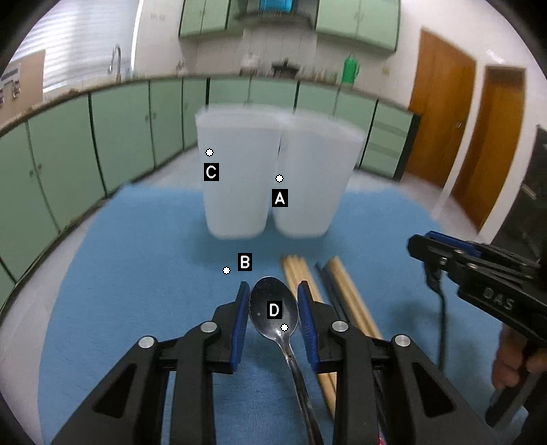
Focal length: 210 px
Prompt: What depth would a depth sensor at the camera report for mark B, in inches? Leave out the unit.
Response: 7.6

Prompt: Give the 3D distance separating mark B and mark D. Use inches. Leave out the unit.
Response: 3.8

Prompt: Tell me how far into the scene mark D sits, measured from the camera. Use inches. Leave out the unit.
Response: 4.4

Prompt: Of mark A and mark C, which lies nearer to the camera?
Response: mark C

